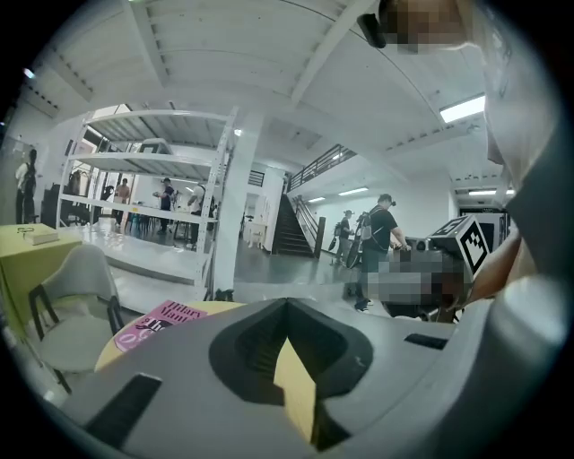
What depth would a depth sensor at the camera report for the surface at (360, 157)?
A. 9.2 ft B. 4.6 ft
A
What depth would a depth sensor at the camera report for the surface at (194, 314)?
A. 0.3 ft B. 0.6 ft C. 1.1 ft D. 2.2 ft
C
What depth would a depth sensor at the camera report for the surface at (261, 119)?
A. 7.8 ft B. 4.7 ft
B
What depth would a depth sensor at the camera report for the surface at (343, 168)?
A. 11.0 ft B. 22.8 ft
A
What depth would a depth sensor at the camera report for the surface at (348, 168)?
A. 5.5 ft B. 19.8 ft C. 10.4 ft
C
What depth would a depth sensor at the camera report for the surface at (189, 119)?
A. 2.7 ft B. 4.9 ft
A
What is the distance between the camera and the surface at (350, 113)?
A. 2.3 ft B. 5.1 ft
B
